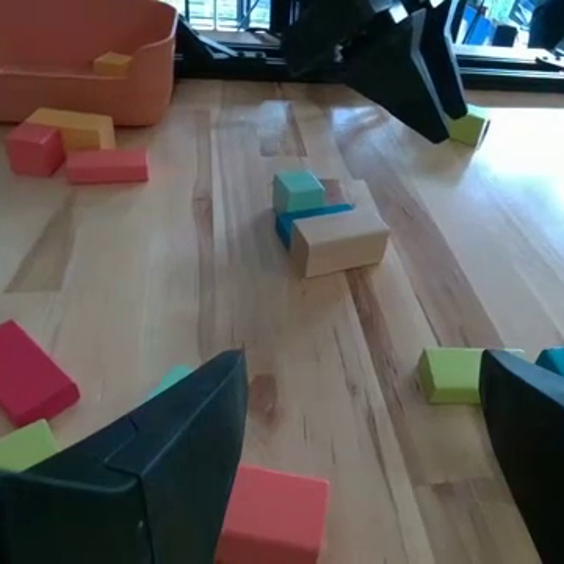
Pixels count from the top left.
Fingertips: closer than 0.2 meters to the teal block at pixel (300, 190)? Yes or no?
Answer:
no
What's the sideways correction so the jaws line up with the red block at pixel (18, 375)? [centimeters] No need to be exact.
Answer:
16 centimeters left
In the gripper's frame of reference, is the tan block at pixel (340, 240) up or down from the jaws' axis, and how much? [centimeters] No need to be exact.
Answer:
4 centimeters down
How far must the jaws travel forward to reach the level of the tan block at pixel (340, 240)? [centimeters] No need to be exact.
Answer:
approximately 23 centimeters
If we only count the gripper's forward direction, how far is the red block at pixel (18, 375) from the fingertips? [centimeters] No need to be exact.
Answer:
approximately 12 centimeters
